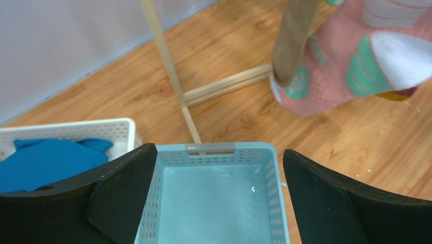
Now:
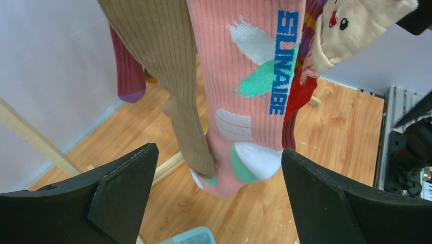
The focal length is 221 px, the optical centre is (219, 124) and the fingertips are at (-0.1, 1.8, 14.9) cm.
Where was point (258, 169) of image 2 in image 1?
[400, 72]
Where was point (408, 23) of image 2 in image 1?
out of view
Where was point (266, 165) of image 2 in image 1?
[416, 68]
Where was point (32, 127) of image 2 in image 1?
out of view
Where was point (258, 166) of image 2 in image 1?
[401, 67]
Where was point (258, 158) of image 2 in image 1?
[405, 57]
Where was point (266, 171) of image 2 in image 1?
[412, 76]
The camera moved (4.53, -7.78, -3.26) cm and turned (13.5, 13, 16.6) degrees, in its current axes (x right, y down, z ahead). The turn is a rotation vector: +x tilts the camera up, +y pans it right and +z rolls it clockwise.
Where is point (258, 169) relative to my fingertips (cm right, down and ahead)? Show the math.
Same point in image 1: (400, 72)
Lens distortion: small
With the camera's turn undone = (400, 72) rotated by (-13.5, -13, -16.6) degrees = (312, 93)
Parallax in y = 93 - 169 = -76 px
Pixels from centre = 93 - 124 = -31 px
Depth = (focal length * move down - pixels from centre * move ahead) / parallax = (221 * (-7.78) - (-31) * (-3.26)) / (-76) = (-1719.38 - 101.06) / (-76) = -1820.44 / (-76) = 24.0 cm
Right of the camera = (x - centre x) * depth / focal length = (258 - 219) * 24.0 / 221 = 4.2 cm
Down from the camera = (y - centre y) * depth / focal length = (169 - 124) * 24.0 / 221 = 4.9 cm
From the fingertips = (right, down, depth) - fingertips = (4.2, 4.9, 24.0) - (-0.1, 1.8, 14.9) = (4.3, 3.1, 9.1) cm
Between the fingers? no
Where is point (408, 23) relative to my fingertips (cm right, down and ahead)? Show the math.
Same point in image 1: out of view, so can't triangulate
Estimated depth: about 19.3 cm
Right of the camera: about 16.8 cm
Down from the camera: about -8.9 cm
From the fingertips = (right, down, depth) - fingertips = (16.8, -8.9, 19.3) - (-0.1, 1.8, 14.9) = (16.9, -10.7, 4.4) cm
Between the fingers? no
